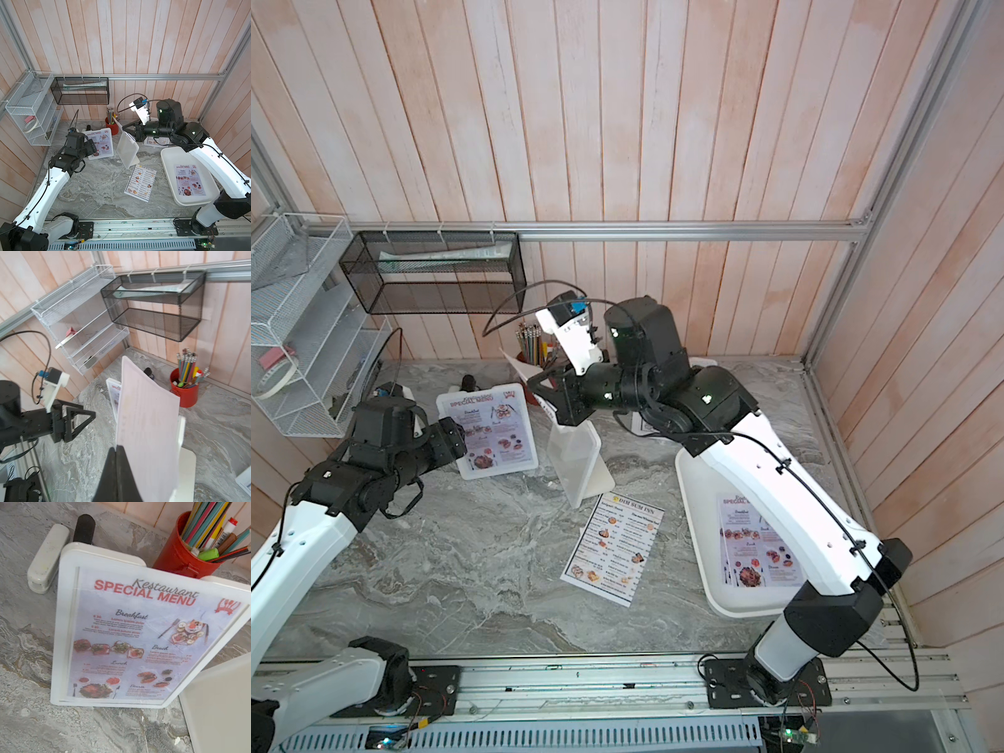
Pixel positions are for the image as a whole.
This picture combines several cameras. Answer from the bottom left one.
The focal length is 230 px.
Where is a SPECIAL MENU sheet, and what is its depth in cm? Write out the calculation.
Position in the image: (139, 643)
Opposite edges: (73, 632), (206, 651)
Apparent size = √((206 − 73)² + (651 − 632)²) = 134 px
Real size ≈ 13.6 cm
Depth = focal length × real size / apparent size = 230 × 13.6 / 134 = 23.3 cm
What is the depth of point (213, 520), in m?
0.324
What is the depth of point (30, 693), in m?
0.299
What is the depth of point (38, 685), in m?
0.305
